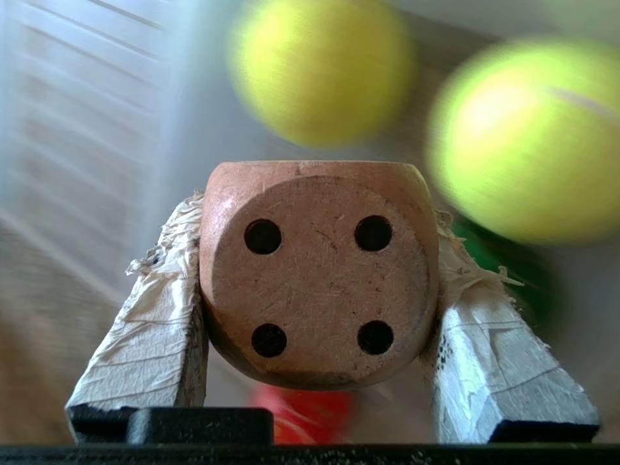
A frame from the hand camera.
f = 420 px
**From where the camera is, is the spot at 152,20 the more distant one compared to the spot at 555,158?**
Yes

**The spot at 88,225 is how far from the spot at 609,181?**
32.3 cm

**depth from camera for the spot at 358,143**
20.4 cm

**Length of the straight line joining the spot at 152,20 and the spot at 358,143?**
15.6 cm

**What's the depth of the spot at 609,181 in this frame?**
13.2 cm

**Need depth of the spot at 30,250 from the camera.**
36.4 cm

